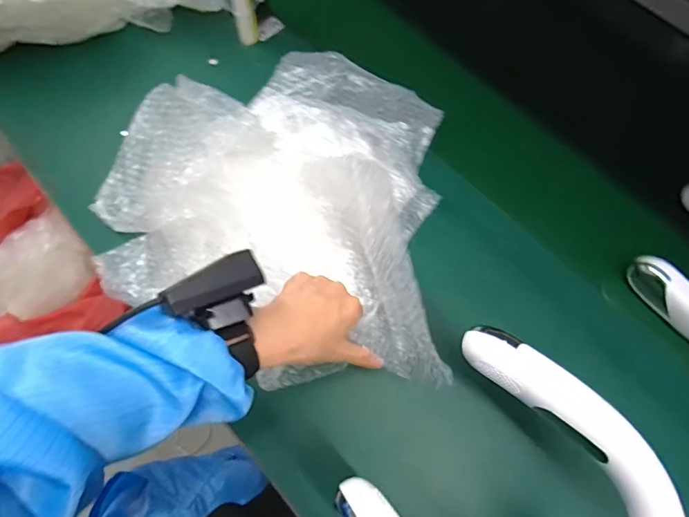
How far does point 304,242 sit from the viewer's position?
0.458 meters

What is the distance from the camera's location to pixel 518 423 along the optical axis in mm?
448

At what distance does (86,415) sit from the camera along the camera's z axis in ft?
0.840

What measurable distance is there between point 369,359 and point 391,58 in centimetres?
56.8

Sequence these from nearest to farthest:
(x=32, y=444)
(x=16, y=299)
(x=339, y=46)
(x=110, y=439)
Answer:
(x=32, y=444), (x=110, y=439), (x=339, y=46), (x=16, y=299)

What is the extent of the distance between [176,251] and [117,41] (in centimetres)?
38.5

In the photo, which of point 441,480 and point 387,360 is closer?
point 387,360

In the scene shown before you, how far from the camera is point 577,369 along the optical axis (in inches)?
21.32

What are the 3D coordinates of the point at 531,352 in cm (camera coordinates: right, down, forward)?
(13.6, 6.8, 31.9)

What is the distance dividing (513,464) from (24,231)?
1180mm

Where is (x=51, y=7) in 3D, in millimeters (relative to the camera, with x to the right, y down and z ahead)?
(-361, -310, 542)

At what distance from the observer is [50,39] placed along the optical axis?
1.926 ft

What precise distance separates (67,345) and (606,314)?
541 mm

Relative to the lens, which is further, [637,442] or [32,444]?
[637,442]

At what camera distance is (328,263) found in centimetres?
45.8

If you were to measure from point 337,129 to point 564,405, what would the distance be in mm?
360

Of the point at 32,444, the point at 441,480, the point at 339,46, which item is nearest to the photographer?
the point at 32,444

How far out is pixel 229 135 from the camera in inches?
17.30

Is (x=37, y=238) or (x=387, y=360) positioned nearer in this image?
(x=387, y=360)

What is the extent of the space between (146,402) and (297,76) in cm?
43.8

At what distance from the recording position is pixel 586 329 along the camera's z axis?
1.749 feet

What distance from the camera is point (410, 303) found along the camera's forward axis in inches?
15.37

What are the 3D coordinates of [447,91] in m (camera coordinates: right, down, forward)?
(0.176, -0.285, 0.750)
